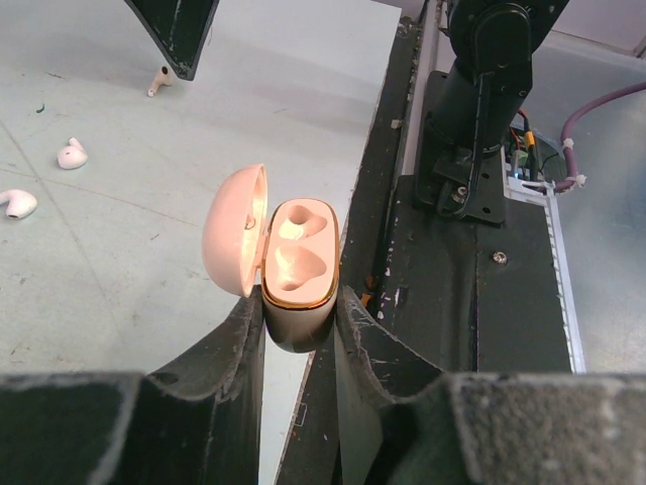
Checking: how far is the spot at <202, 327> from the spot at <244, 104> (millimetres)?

217

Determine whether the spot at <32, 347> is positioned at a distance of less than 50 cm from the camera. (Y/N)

Y

